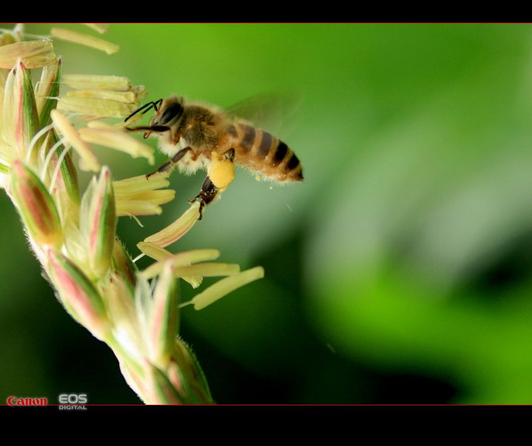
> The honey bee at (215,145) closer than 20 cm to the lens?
Yes.
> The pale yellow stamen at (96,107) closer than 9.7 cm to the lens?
Yes.
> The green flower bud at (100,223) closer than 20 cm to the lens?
Yes.
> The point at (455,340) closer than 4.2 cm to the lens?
No.
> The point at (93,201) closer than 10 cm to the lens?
Yes.
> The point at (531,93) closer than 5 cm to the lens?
No.
